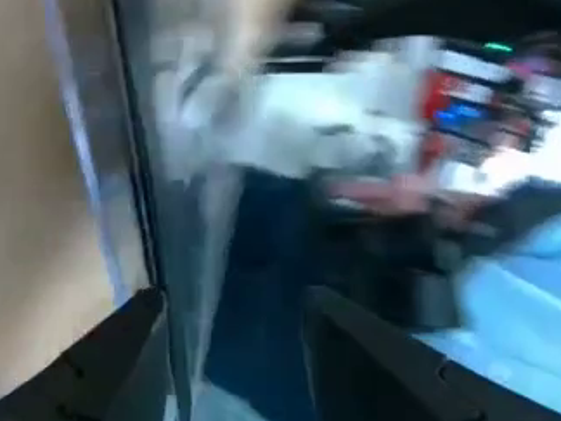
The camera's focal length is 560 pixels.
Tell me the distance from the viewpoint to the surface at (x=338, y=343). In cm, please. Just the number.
8.9
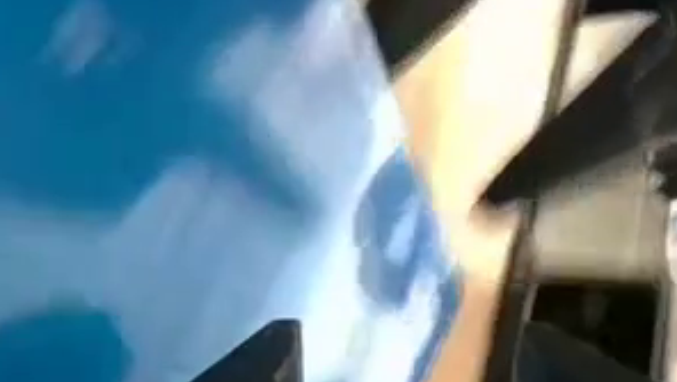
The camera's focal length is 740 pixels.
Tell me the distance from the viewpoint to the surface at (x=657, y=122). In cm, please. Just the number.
14.6
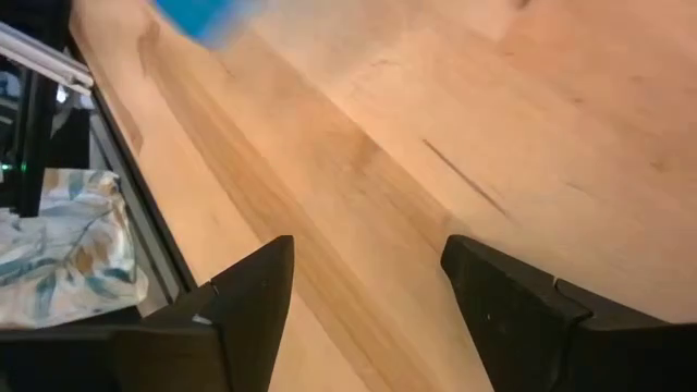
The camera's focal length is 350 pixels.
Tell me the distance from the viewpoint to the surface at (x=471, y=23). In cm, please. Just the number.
9.9
